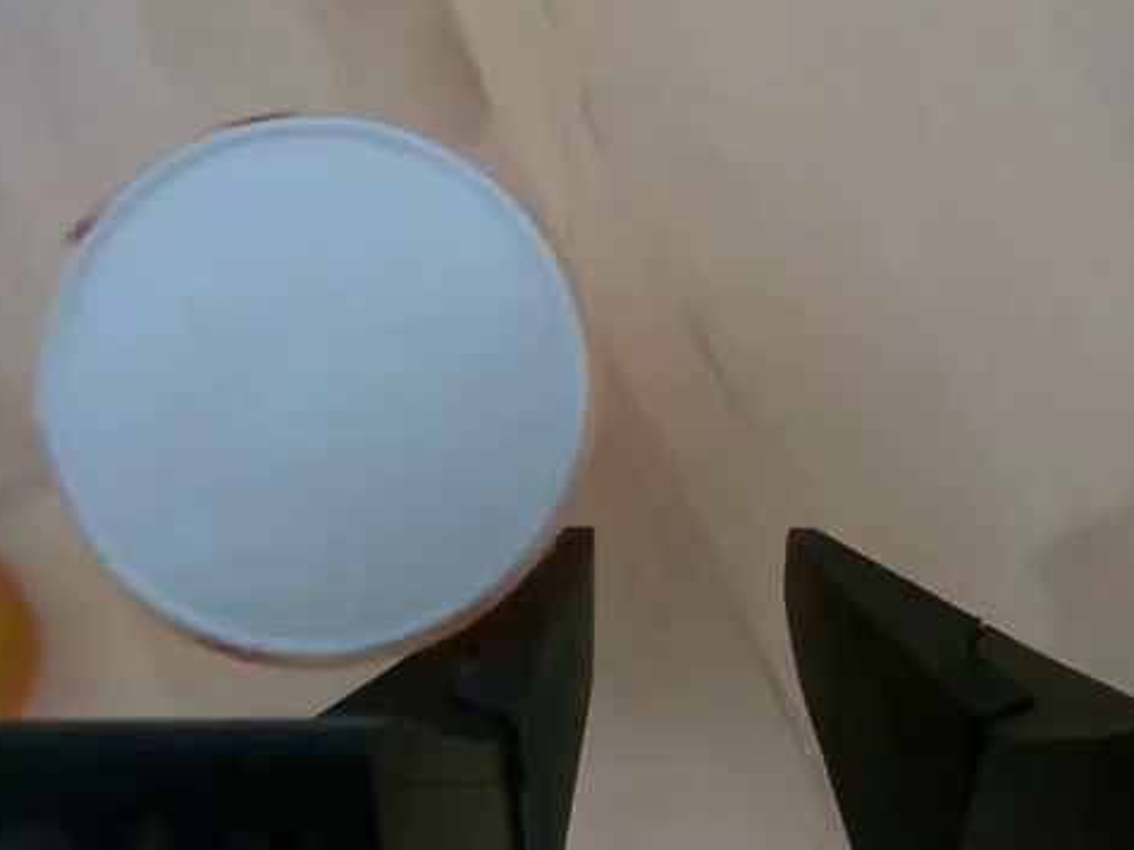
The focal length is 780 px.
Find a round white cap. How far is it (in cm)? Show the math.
Position in the image: (316, 383)
Endpoints: (41, 389), (588, 389)
Apparent size = 588 - 41 = 547 px
Physical size ≈ 4.6 cm
Depth = focal length · physical size / apparent size = 780 · 4.6 / 547 = 6.6 cm
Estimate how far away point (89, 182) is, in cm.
13.0
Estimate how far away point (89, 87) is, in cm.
13.1
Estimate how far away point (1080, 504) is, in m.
0.13
